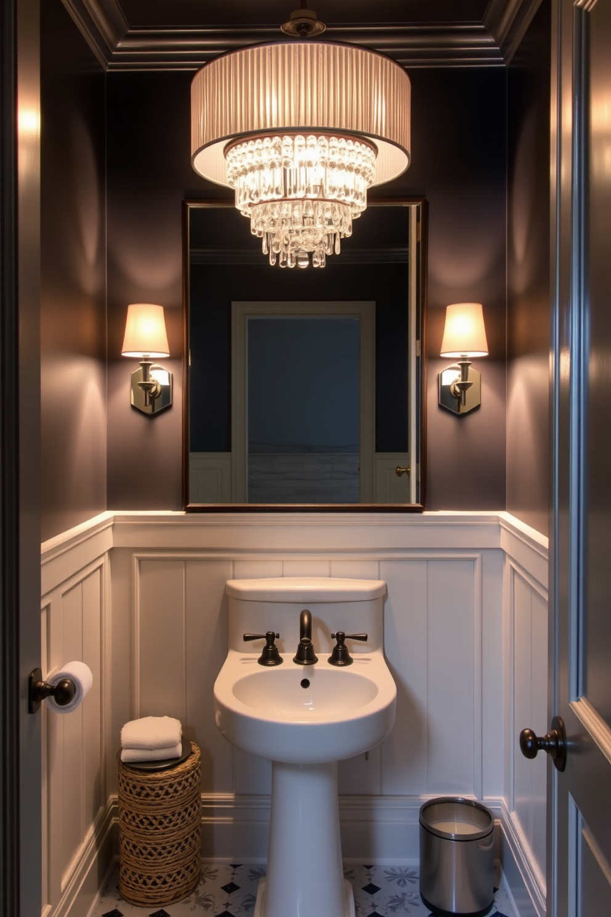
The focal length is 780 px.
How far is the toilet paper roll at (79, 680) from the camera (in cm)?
153.9
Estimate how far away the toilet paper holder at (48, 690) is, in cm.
102.8
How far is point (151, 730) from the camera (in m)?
2.20
